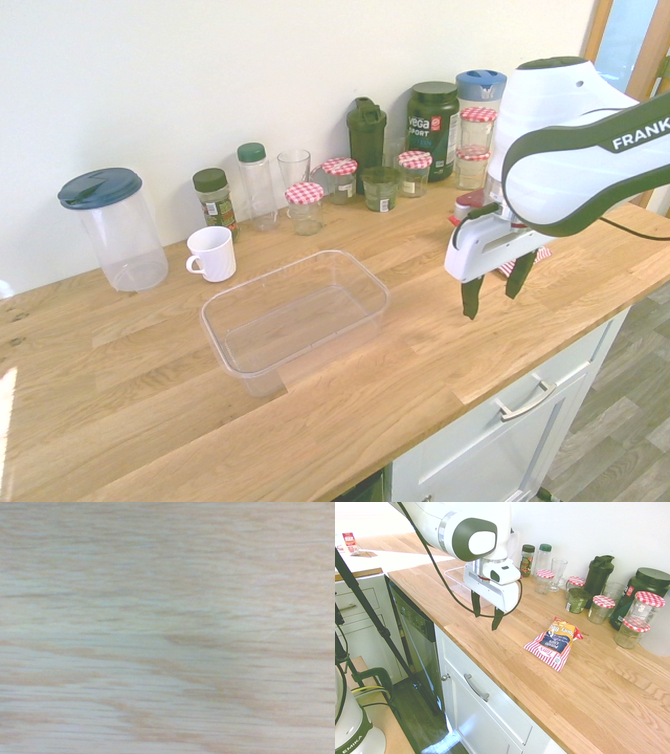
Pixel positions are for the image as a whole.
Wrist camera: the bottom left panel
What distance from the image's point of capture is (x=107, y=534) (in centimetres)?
23.2

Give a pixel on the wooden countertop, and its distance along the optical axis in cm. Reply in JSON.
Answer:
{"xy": [128, 619], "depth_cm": 23.5}

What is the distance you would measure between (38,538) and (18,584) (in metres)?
0.021

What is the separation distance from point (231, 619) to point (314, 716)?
0.178 feet

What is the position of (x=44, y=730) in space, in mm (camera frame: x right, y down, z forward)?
(-53, 44, 235)

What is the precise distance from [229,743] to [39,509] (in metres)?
0.128

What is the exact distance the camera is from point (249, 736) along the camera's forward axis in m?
0.240

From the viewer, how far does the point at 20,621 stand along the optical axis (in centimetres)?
23.2

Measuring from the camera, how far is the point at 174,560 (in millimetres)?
234

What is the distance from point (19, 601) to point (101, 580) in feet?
0.119

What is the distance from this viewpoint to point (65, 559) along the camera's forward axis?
23.2 cm

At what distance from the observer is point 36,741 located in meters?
0.235

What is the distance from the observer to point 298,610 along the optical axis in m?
0.238

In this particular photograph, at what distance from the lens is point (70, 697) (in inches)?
9.26

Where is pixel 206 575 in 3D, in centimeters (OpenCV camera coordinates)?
(1.7, -2.2, 23.5)
